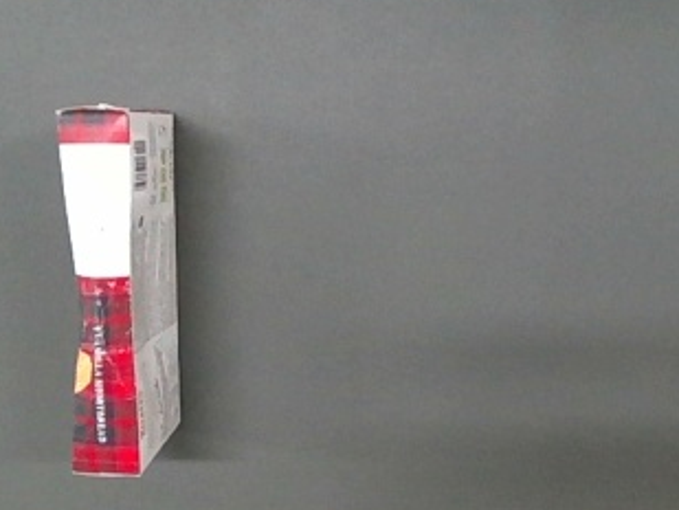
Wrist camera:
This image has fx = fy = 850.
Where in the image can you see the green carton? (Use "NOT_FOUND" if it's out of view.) NOT_FOUND
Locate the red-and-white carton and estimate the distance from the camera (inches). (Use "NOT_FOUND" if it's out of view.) (119, 291), 18.2 inches
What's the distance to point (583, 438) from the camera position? about 22.1 inches
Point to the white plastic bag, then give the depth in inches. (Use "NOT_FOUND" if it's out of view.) NOT_FOUND
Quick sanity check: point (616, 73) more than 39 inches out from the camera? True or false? false
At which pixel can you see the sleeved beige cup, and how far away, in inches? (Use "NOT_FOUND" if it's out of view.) NOT_FOUND
